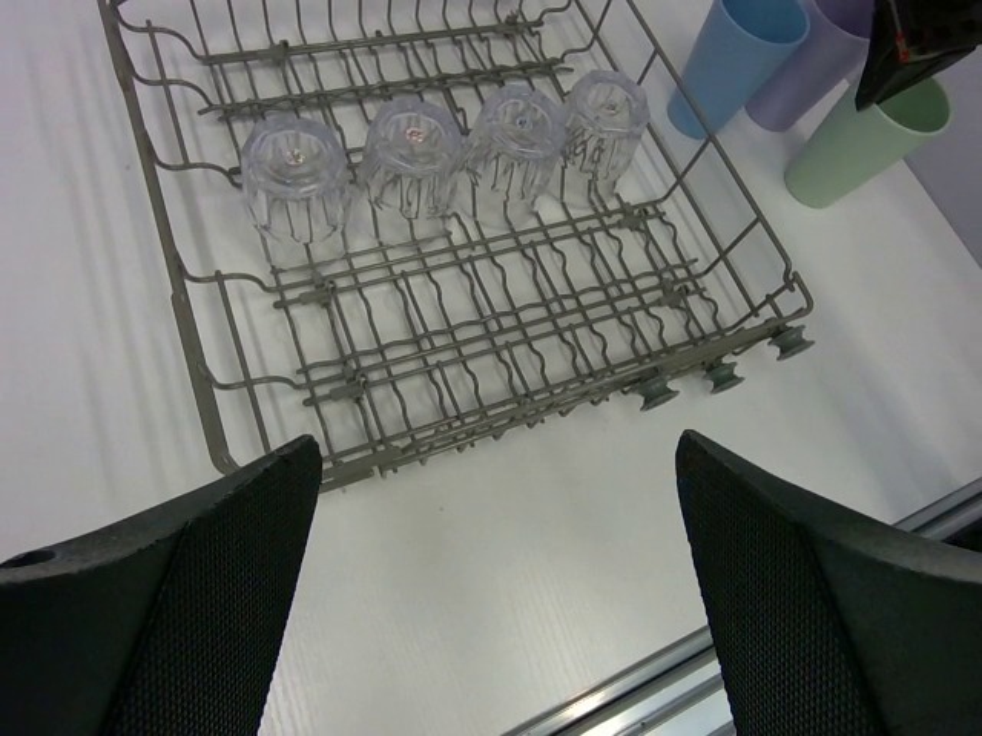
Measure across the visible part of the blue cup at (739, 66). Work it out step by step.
Physical span ≈ 7.5 cm
Edges: (701, 30), (760, 86)
Apparent span = sqrt((760 - 701)^2 + (86 - 30)^2) = 81 px
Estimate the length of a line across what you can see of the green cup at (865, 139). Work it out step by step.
Physical span ≈ 7.4 cm
Edges: (839, 100), (884, 168)
Apparent span = sqrt((884 - 839)^2 + (168 - 100)^2) = 82 px
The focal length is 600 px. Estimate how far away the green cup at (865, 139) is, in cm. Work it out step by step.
Distance from the camera = focal length * physical span / apparent span = 600 * 7.4 / 82 = 54.1 cm
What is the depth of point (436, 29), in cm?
60.1
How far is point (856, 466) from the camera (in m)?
0.514
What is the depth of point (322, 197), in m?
0.410
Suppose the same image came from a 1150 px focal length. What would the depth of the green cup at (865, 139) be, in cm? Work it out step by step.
Distance from the camera = focal length * physical span / apparent span = 1150 * 7.4 / 82 = 103.8 cm
